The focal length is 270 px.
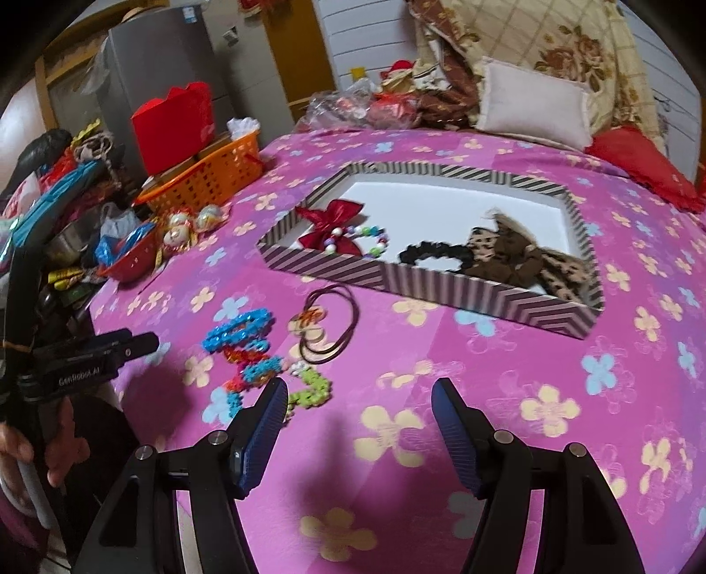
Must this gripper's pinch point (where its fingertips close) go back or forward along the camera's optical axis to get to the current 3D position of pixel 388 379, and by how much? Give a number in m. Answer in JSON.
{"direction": "forward", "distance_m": 0.056}

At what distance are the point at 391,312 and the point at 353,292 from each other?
0.142 feet

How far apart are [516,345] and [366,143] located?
628mm

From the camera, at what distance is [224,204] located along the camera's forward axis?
0.520 meters

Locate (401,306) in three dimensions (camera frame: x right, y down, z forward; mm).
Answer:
(39, -6, 227)

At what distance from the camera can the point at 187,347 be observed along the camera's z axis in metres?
0.249

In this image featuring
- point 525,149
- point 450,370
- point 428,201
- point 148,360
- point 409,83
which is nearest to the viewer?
point 450,370

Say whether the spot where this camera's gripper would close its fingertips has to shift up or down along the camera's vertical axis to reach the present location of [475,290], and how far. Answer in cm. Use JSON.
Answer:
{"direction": "up", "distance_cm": 5.3}

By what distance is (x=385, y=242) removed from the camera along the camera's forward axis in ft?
0.915

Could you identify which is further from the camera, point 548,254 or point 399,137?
point 399,137

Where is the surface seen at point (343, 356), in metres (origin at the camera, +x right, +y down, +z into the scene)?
(-0.009, 0.033, 0.206)

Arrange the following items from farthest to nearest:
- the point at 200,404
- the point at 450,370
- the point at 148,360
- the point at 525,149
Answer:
1. the point at 525,149
2. the point at 148,360
3. the point at 200,404
4. the point at 450,370

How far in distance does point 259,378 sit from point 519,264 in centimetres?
23.8

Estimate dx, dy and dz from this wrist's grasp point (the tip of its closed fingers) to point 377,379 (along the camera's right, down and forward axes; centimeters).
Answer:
(1.5, 1.0, 5.8)

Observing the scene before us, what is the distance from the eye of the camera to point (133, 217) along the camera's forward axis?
2.792 ft

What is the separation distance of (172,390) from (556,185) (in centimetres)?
50.7

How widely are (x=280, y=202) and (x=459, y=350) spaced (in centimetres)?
37.8

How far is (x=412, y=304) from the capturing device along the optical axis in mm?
225

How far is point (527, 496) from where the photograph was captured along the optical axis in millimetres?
46

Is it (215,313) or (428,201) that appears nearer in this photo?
(215,313)

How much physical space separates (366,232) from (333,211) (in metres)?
0.053

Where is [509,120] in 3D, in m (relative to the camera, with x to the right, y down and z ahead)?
(0.495, -0.619, 0.605)

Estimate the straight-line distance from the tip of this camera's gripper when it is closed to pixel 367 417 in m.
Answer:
0.053

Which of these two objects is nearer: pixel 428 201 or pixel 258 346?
pixel 258 346

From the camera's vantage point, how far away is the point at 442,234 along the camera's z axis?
27.6 centimetres

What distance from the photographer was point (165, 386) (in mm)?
221

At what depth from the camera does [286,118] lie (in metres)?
1.237
